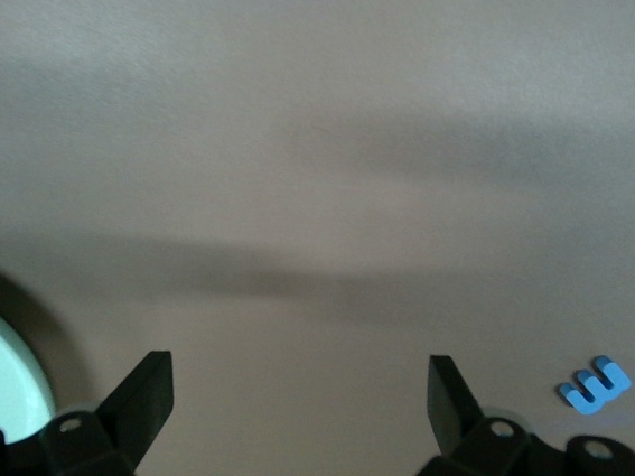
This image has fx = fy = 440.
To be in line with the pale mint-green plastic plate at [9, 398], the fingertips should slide 7in left.
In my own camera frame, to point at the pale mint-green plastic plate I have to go down.
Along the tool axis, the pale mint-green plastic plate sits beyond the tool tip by 3in.
